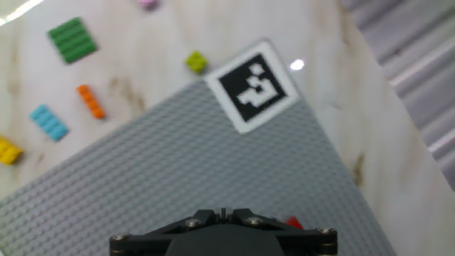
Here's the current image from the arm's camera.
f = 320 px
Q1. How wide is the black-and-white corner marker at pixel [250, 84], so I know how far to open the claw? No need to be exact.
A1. around 7 cm

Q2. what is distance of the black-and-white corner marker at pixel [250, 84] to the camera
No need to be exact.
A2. around 31 cm

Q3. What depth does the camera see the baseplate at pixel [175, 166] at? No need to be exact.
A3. around 30 cm

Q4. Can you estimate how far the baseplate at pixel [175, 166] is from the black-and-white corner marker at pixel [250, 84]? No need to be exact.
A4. around 11 cm

